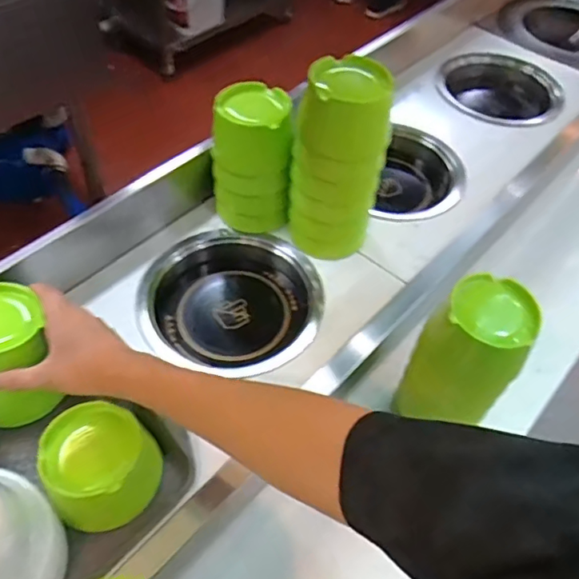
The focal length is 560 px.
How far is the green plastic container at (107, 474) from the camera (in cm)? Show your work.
Opposite edges: (98, 399), (98, 533)
Physical size ≈ 12.5 cm
Size in pixels = 533 − 399 = 134 px
Depth = focal length × physical size / size in pixels = 560 × 12.5 / 134 = 52.2 cm
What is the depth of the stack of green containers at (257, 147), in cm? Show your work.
Opposite edges: (255, 80), (248, 232)
Physical size ≈ 20.0 cm
Size in pixels = √((255 − 248)² + (232 − 80)²) = 152 px
Depth = focal length × physical size / size in pixels = 560 × 20.0 / 152 = 73.7 cm
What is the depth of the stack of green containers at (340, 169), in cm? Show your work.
Opposite edges: (355, 54), (324, 259)
Physical size ≈ 25.4 cm
Size in pixels = √((355 − 324)² + (259 − 54)²) = 207 px
Depth = focal length × physical size / size in pixels = 560 × 25.4 / 207 = 68.7 cm
